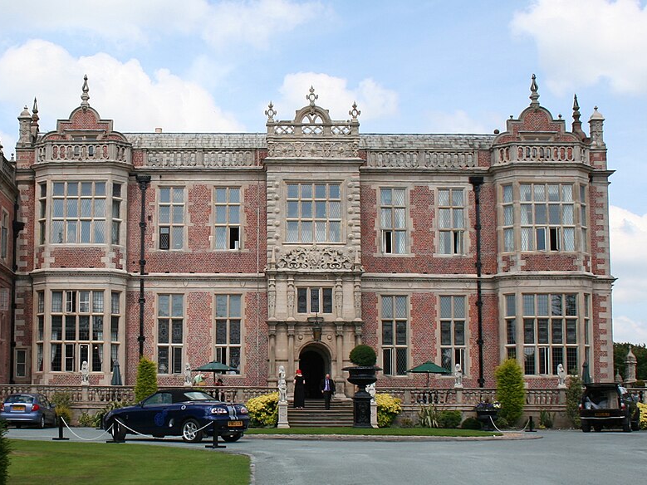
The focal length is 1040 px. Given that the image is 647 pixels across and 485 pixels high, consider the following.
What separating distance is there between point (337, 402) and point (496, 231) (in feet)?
32.6

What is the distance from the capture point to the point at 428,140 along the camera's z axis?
46.5m

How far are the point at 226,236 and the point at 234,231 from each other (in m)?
0.41

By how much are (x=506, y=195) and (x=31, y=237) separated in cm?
1993

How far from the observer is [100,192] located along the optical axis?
42169 mm

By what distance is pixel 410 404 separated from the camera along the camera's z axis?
38.5m

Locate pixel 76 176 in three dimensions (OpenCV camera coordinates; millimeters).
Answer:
(-9998, -2676, 42011)

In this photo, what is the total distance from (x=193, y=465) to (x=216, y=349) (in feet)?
74.4

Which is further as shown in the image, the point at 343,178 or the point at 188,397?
the point at 343,178

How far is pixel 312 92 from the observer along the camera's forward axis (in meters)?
43.2

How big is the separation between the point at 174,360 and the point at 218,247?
5.00 meters

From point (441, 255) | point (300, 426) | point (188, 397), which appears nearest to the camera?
point (188, 397)

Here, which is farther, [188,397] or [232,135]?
[232,135]

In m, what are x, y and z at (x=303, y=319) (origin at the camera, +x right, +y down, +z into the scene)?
(-0.80, 3.09, 41.65)

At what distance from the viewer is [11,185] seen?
4235 centimetres

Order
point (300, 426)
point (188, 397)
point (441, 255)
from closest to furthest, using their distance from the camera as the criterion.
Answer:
point (188, 397) → point (300, 426) → point (441, 255)

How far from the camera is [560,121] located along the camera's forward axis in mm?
44083

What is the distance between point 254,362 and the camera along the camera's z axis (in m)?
42.6

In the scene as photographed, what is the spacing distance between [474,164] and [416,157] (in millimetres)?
2477

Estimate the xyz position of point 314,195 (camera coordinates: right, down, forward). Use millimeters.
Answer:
(-375, -1926, 42562)

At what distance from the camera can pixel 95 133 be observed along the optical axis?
43.2m

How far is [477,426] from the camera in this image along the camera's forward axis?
37292 mm
